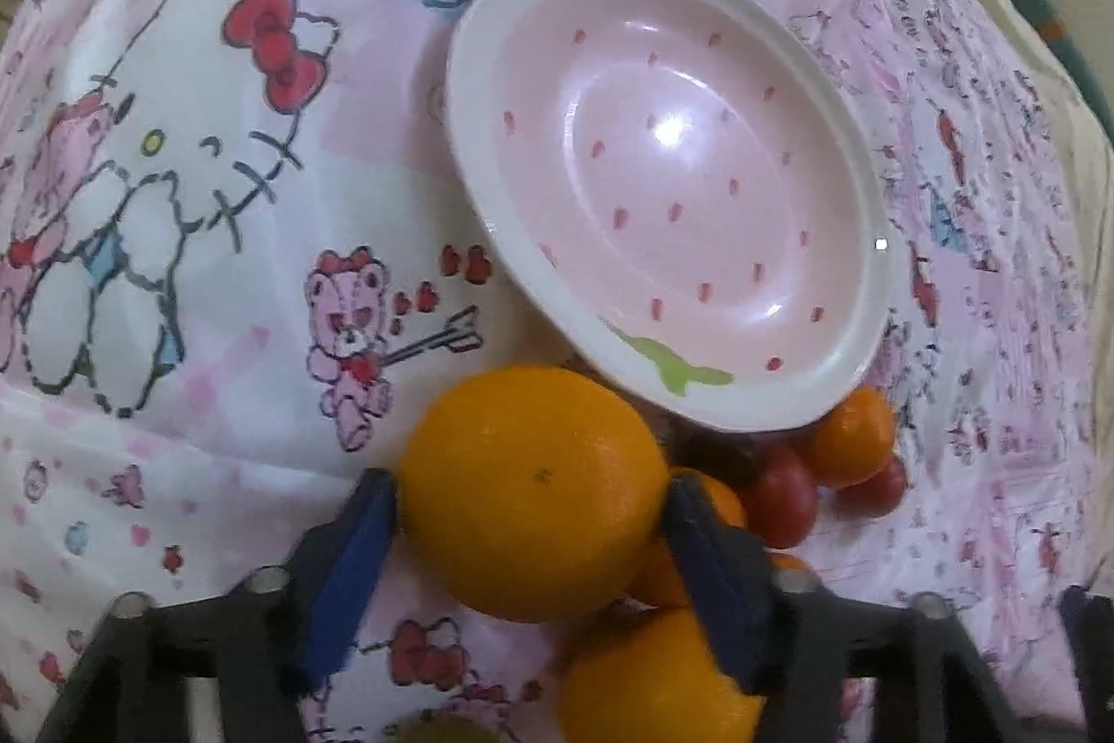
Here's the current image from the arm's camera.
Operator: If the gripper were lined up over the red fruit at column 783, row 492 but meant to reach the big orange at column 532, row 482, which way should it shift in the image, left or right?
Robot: Left.
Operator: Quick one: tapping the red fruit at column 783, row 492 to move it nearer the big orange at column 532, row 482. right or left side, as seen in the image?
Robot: Right.
